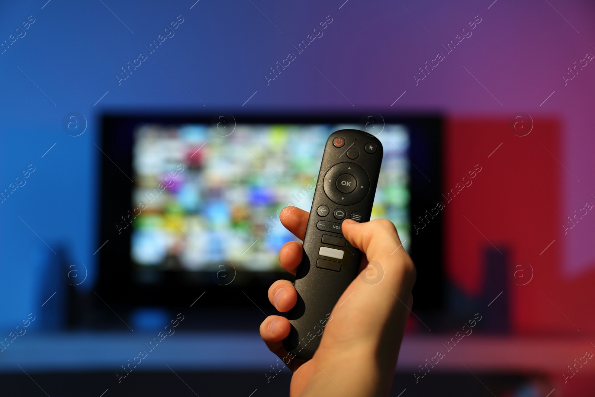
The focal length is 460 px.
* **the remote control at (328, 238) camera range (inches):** 10.9
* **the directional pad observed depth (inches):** 11.2
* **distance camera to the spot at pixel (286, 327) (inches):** 10.3
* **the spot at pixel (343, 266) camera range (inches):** 10.6
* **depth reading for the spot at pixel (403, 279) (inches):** 9.6
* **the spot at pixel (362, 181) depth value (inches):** 11.2
